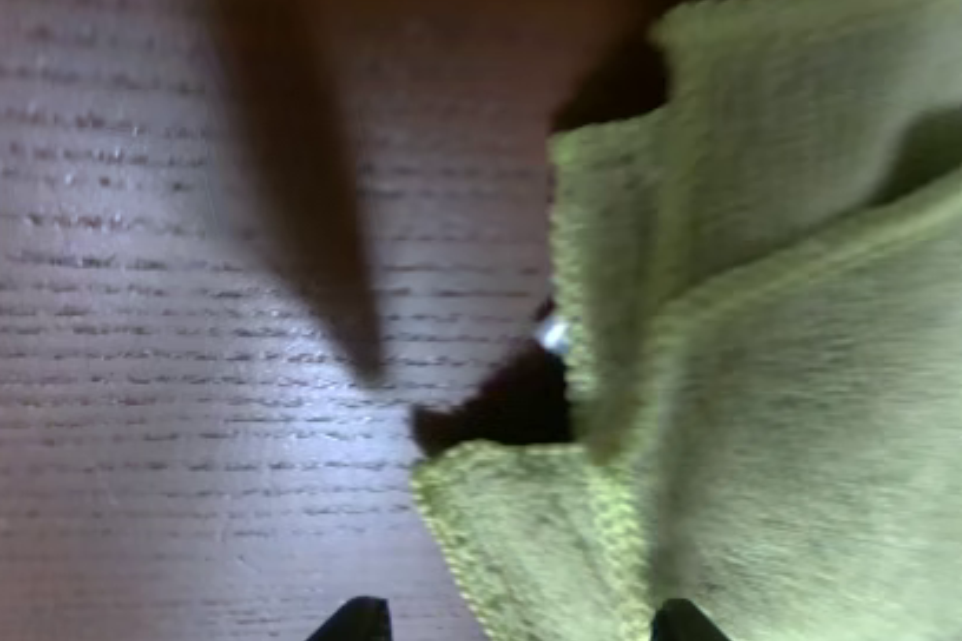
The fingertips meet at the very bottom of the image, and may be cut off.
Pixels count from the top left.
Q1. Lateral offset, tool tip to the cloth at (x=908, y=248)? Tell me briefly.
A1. 0.052 m to the right or so.

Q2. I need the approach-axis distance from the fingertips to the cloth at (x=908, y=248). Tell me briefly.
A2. About 0.025 m, forward only.

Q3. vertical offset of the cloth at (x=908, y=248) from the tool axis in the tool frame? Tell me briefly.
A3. Nudge it 0.042 m up.

